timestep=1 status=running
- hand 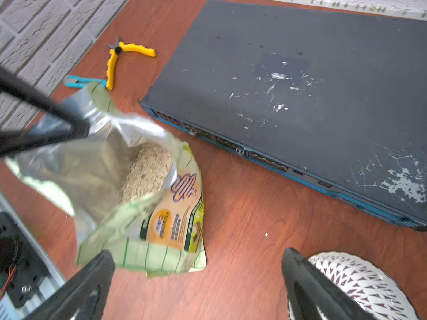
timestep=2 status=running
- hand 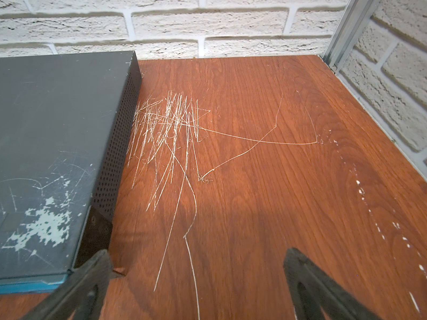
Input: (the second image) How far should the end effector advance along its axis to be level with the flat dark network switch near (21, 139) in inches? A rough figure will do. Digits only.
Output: 4
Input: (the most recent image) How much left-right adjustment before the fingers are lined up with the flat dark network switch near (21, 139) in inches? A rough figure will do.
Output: 8 to the left
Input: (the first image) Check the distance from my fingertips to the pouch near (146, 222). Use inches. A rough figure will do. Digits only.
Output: 3
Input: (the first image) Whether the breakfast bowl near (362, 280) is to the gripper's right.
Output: Yes.
